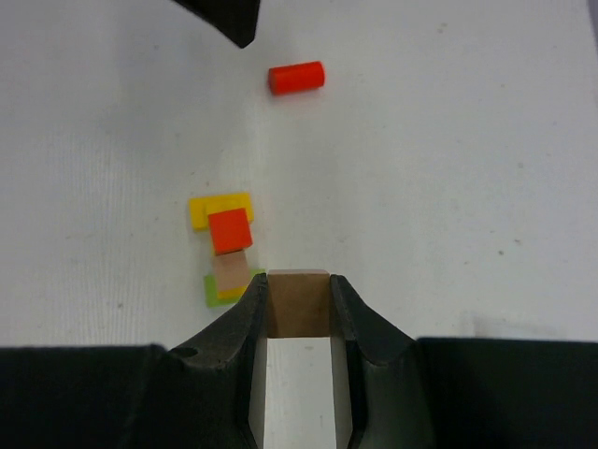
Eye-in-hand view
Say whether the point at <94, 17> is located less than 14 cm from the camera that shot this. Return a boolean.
false

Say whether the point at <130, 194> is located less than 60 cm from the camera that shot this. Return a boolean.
true

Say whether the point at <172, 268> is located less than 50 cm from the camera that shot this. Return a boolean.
true

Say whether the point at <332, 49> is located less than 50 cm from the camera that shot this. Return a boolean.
true

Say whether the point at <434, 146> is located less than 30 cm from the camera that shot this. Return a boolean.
false

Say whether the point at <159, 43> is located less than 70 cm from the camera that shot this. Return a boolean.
true

